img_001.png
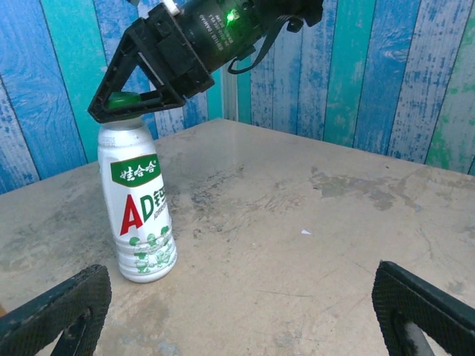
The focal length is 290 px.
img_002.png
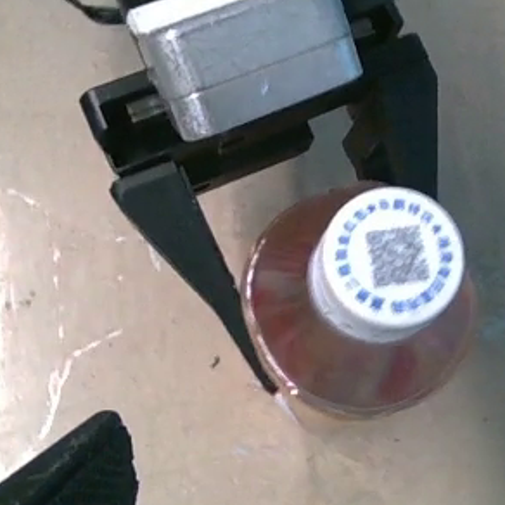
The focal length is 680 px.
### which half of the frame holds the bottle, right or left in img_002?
right

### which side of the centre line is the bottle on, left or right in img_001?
left

